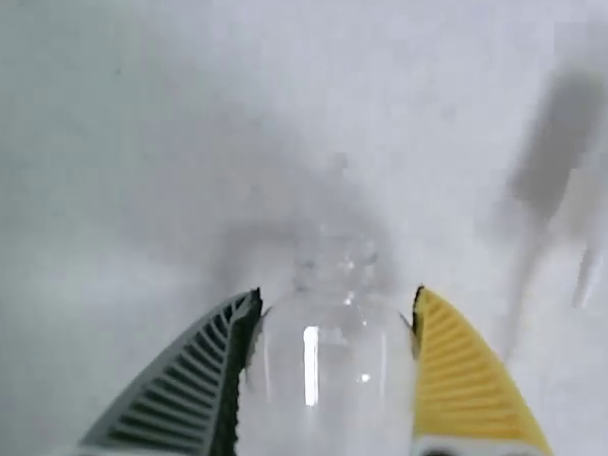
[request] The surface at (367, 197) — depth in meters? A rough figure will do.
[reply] Around 0.13m.
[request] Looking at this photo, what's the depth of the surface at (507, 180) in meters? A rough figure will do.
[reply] Around 0.12m.
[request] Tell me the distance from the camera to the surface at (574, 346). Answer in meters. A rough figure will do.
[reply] Around 0.14m.
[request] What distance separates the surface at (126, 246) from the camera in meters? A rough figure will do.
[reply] Around 0.13m.
